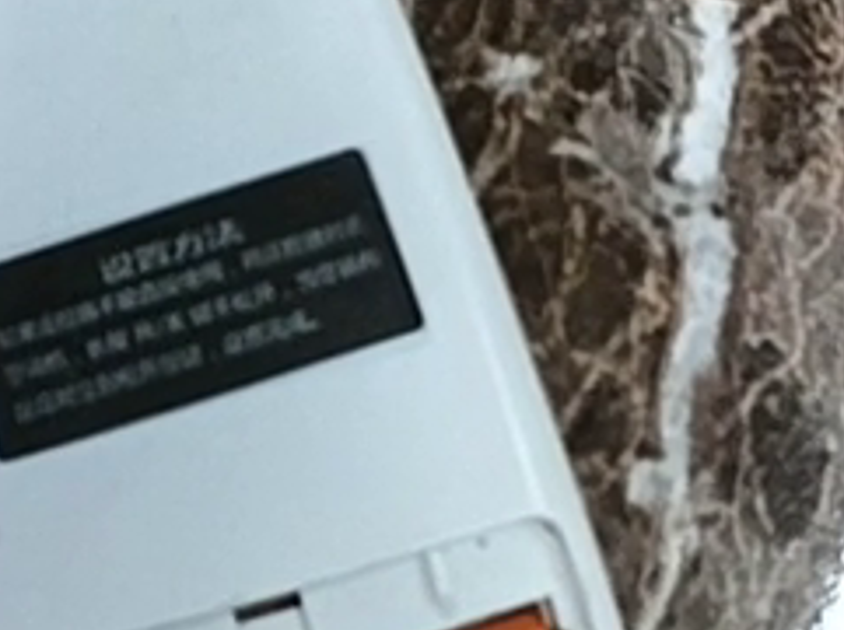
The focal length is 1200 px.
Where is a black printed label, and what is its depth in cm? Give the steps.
Pixel: (225, 292)
Opposite edges: (154, 214), (214, 397)
Apparent span = sqrt((214 - 154)^2 + (397 - 214)^2) = 193 px
Real span ≈ 1.6 cm
Distance = focal length * real span / apparent span = 1200 * 1.6 / 193 = 9.9 cm
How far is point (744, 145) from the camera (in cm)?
12.2
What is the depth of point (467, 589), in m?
0.088
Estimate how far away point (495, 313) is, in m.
0.095
